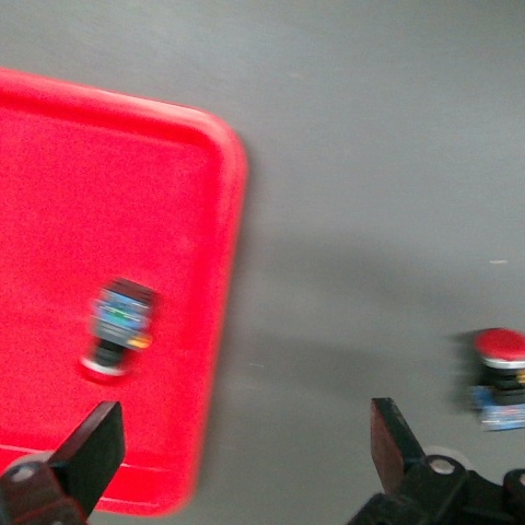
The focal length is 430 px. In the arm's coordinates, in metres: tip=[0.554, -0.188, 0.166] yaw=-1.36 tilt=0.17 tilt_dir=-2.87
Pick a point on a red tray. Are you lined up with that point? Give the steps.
Red tray: at (22, 197)
Where the gripper would land: (260, 289)
Error right in the picture ≈ -0.172 m
Error up in the picture ≈ 0.075 m
Picture right, in the arm's axes = (cos(yaw), sin(yaw)) = (cos(-1.36), sin(-1.36)) = (0.209, -0.978)
Picture up, in the arm's axes = (-sin(yaw), cos(yaw)) = (0.978, 0.209)
Move = error right × picture right + error up × picture up = -0.172 × (0.209, -0.978) + 0.075 × (0.978, 0.209) = (0.037, 0.184) m
New position = tip + move = (0.554, -0.188) + (0.037, 0.184) = (0.591, -0.004) m
Length of the move = √(0.037² + 0.184²) = 0.188 m
Lined up (within 0.02 m)? 0.188 ≥ 0.02, so no
